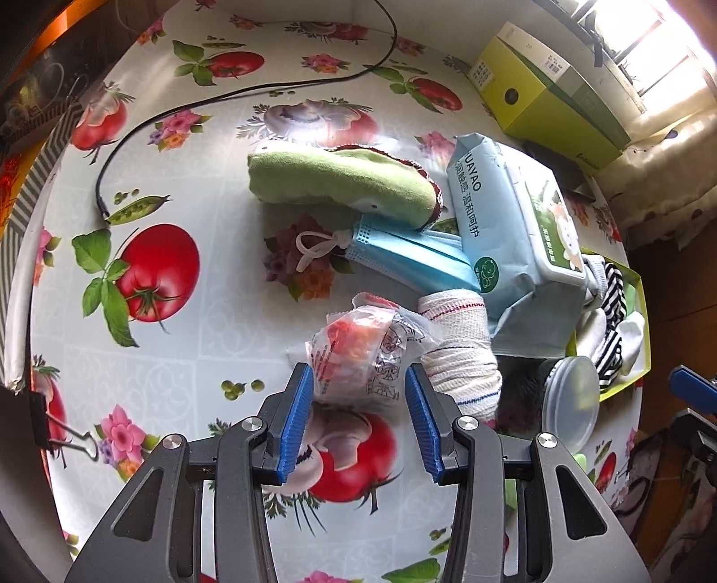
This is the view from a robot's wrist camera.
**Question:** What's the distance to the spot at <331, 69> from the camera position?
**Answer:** I'd estimate 22.8 centimeters.

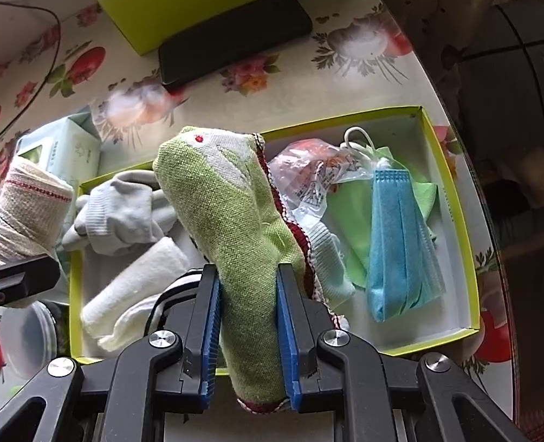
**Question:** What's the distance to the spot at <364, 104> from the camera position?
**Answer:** I'd estimate 25.2 centimeters.

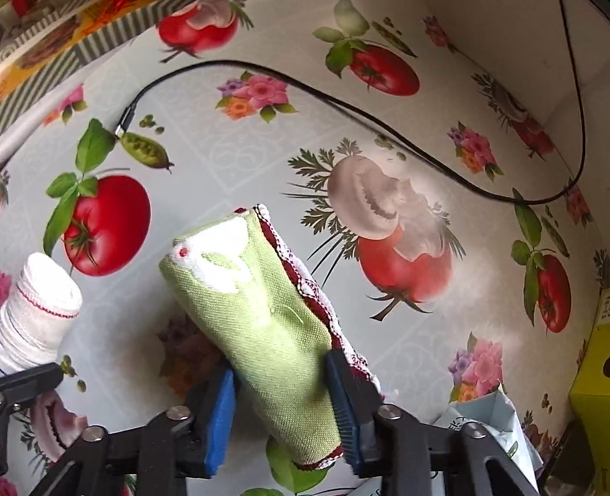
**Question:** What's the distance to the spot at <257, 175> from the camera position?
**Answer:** I'd estimate 17.1 centimeters.

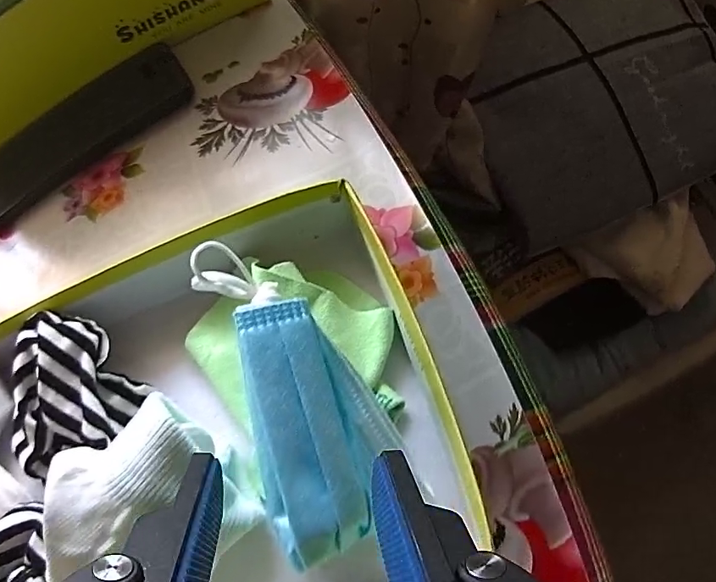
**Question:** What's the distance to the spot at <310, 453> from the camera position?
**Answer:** I'd estimate 15.2 centimeters.

